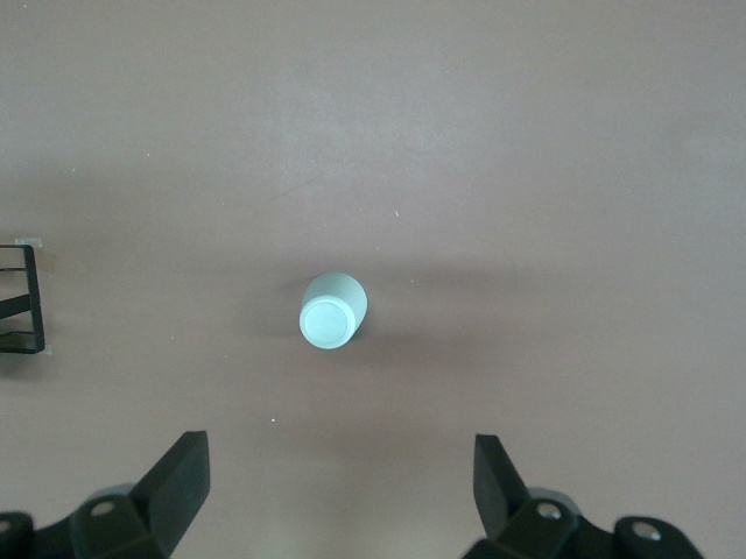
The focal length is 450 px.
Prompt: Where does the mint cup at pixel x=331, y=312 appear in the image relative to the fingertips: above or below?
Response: above

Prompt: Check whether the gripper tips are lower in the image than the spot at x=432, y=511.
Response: no

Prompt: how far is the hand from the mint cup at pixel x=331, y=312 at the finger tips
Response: 28.9 cm

